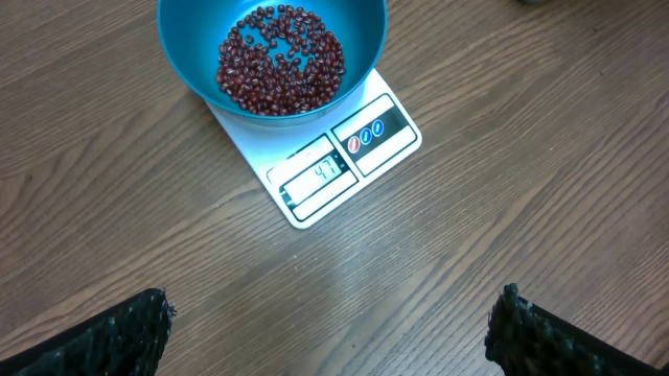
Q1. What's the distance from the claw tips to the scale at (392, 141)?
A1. 0.250 m

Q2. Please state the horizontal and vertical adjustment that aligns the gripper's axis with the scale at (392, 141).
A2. 0.054 m right, 0.030 m down

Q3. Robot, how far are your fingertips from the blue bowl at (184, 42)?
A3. 0.250 m

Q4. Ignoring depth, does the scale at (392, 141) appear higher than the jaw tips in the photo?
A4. yes

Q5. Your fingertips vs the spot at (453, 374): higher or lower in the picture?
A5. higher

